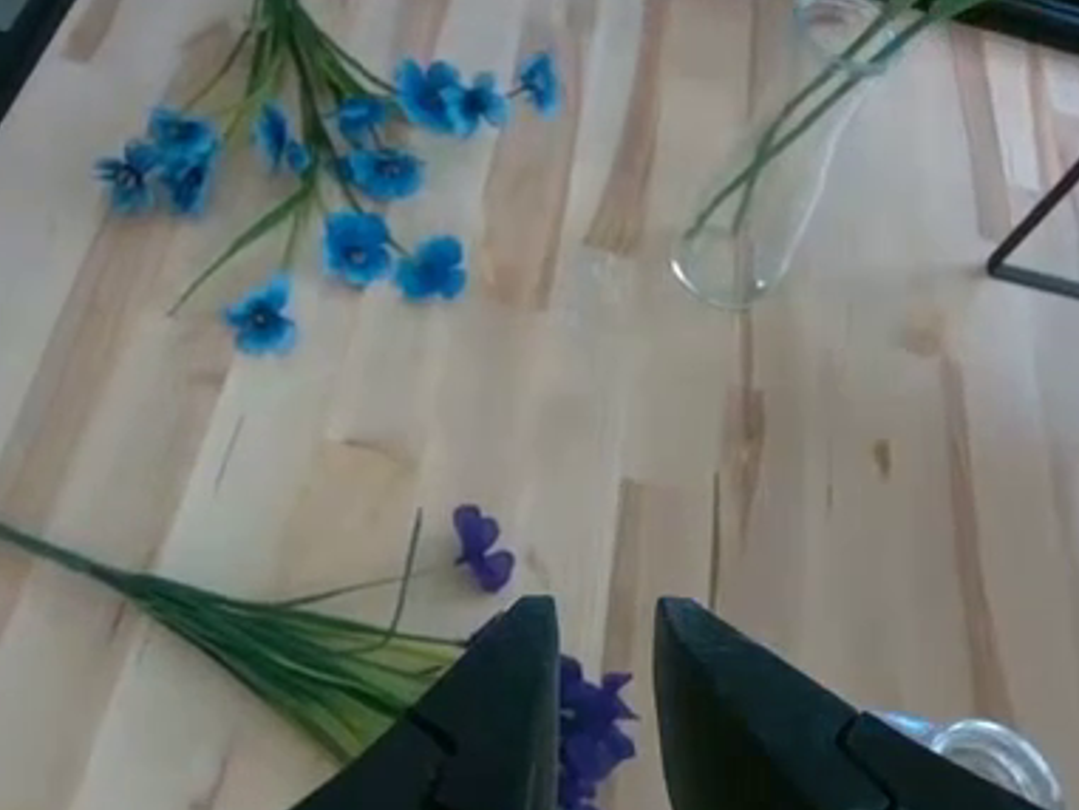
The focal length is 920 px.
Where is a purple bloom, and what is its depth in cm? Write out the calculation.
Location: (491, 562)
Opposite edges: (459, 507), (500, 588)
Apparent span = √((500 - 459)² + (588 - 507)²) = 91 px
Real span ≈ 3.8 cm
Depth = focal length · real span / apparent span = 920 · 3.8 / 91 = 38.4 cm
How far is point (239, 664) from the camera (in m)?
0.329
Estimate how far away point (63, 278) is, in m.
0.399
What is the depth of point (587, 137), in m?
0.504
